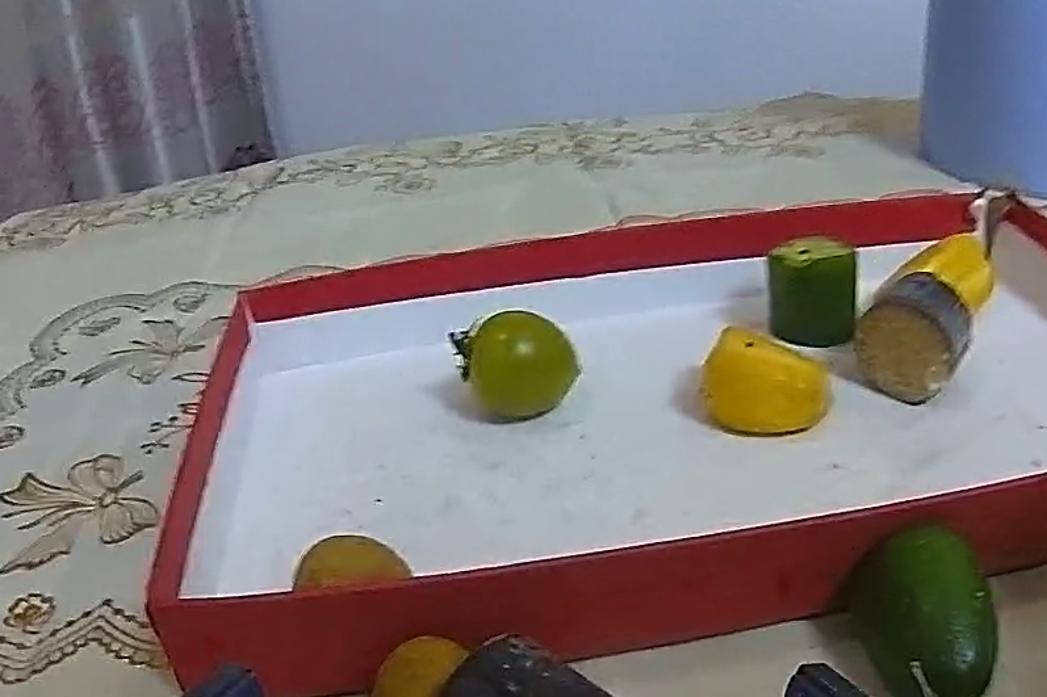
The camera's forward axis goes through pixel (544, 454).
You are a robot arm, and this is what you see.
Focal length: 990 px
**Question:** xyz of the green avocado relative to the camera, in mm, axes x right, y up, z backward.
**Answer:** [84, -34, -198]

